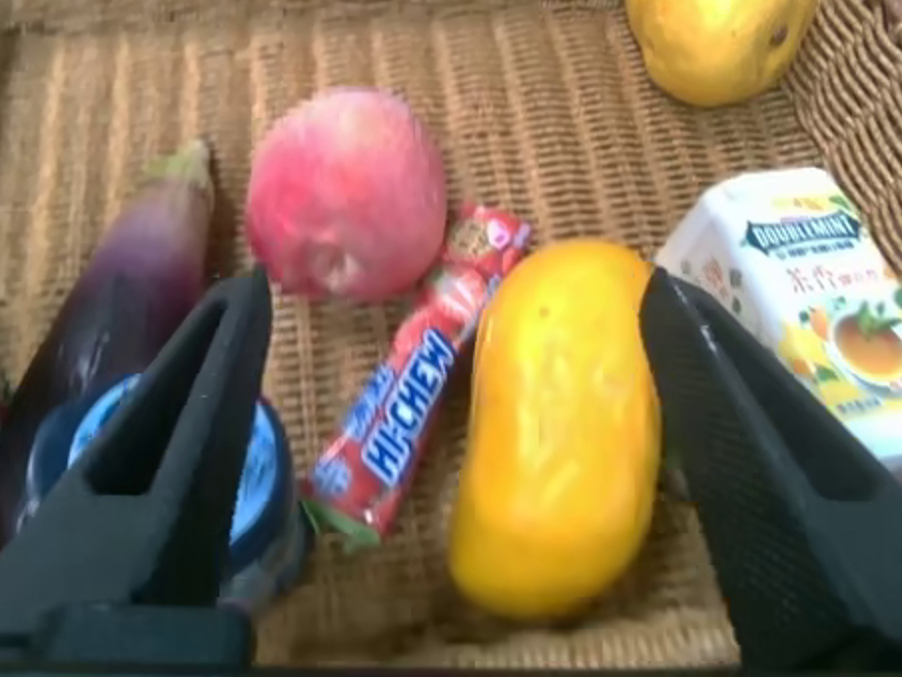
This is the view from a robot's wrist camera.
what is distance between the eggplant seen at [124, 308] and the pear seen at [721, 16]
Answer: Approximately 25.2 cm.
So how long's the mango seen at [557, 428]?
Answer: around 11.4 cm
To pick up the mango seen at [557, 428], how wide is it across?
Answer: 5.5 cm, roughly.
